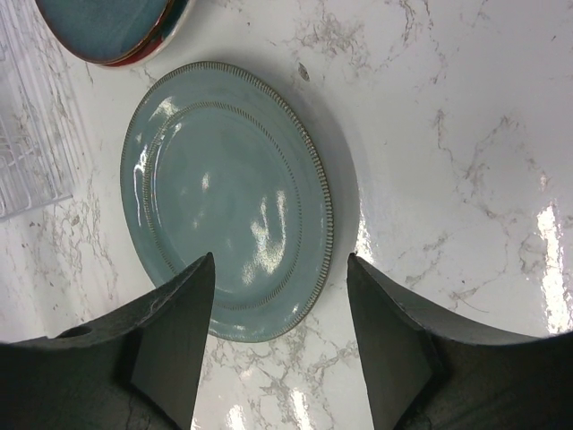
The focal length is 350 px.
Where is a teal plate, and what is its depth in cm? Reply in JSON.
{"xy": [224, 178], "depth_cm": 27.5}
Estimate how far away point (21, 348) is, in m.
0.043
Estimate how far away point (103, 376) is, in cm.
5.9
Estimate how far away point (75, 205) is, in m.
0.427
